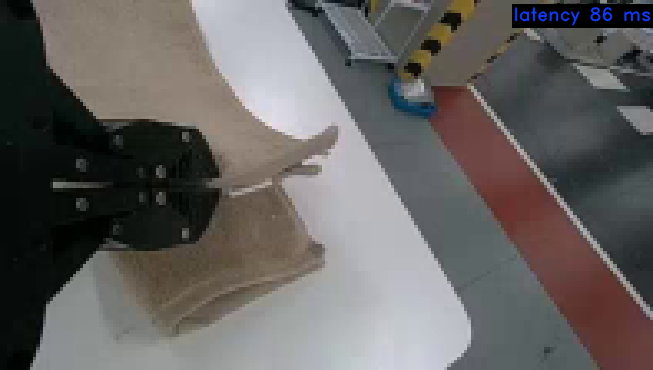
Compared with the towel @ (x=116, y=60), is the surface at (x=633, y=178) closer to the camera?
No.
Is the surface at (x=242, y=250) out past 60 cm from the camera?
No.
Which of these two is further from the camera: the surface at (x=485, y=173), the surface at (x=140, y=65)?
The surface at (x=485, y=173).
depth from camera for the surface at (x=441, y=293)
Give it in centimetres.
Approx. 38.1 cm.
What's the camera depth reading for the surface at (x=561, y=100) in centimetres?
Approx. 400.4 cm.
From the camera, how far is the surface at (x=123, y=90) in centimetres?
Approx. 32.8 cm.
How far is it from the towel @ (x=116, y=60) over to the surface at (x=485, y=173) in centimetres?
Approx. 222.0 cm.
